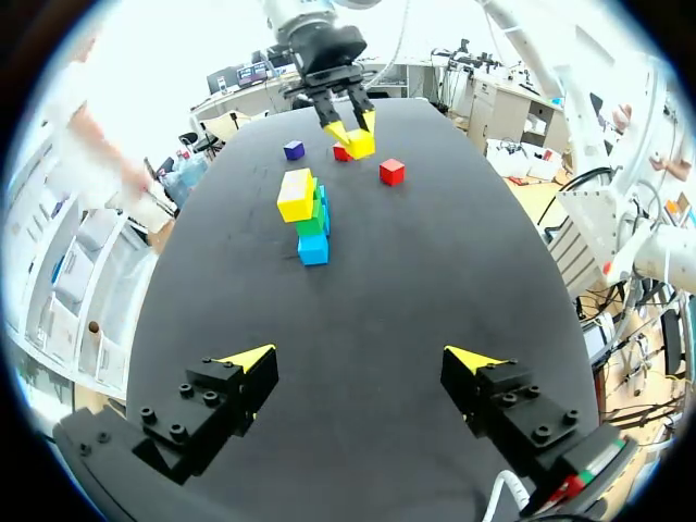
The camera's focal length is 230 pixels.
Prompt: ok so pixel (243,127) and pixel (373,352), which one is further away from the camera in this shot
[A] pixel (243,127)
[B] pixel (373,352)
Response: A

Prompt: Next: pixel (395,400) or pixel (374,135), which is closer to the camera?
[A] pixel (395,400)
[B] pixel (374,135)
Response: A

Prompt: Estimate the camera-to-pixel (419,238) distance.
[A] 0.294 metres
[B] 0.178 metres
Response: A

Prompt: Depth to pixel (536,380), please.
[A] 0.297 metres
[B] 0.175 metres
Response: B

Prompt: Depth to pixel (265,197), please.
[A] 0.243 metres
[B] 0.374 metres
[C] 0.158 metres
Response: B

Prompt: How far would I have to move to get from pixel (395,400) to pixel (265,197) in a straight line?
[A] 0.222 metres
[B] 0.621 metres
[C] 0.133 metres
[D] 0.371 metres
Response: D

